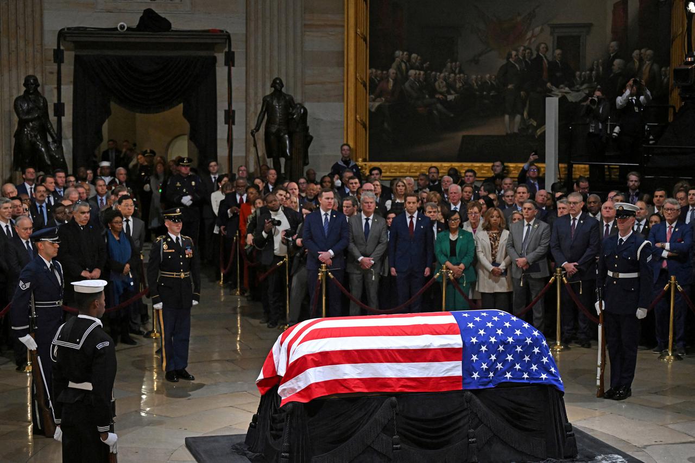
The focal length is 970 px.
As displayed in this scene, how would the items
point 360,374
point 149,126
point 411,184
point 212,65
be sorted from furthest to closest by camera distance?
point 149,126, point 212,65, point 411,184, point 360,374

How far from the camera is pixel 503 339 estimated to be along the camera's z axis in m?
7.48

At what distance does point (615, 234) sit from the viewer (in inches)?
370

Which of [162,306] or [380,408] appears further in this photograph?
[162,306]

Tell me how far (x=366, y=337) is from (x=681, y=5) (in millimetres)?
13444

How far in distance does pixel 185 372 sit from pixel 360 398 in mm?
3387

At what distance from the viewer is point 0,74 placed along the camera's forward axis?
18203 millimetres

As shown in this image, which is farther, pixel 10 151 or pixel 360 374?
pixel 10 151

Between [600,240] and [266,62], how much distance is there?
9441 millimetres

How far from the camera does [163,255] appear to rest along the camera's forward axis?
10.0 m

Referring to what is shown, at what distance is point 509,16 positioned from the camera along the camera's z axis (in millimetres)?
18984

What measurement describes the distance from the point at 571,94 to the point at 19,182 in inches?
418

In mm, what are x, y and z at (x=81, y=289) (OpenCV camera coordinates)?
(-1675, 362, 6098)

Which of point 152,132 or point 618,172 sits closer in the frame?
point 618,172

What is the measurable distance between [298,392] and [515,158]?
12.7m

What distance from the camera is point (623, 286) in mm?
9188

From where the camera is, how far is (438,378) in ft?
24.1

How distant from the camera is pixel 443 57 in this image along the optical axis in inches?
746

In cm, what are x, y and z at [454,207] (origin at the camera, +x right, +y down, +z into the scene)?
(148, -33, 1340)

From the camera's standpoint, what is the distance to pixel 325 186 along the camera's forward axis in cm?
1500

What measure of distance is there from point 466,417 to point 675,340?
4920mm

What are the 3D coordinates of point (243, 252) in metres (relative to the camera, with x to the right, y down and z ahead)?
(-1.52, 0.31, 14.20)

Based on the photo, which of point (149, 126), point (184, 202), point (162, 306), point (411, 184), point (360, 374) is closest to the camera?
point (360, 374)
